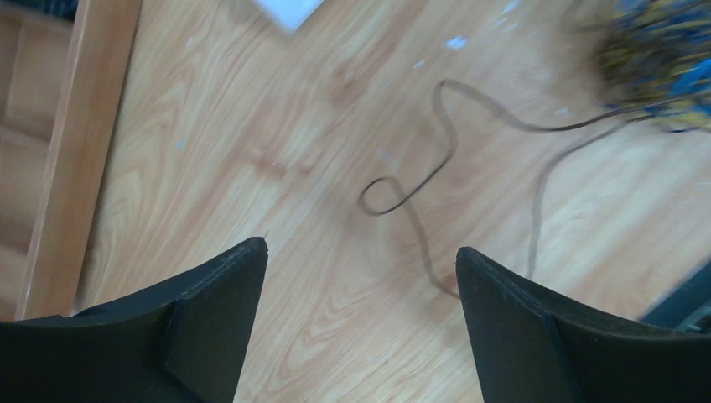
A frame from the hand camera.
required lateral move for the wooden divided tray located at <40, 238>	left
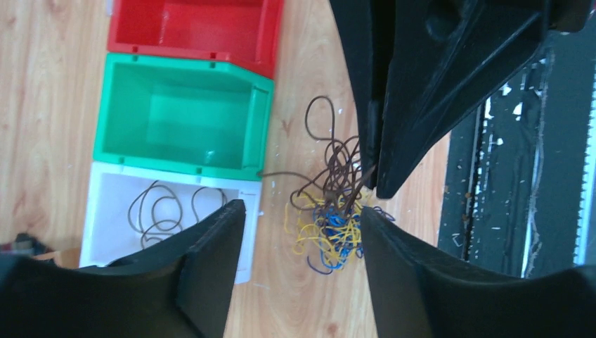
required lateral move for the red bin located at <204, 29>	left
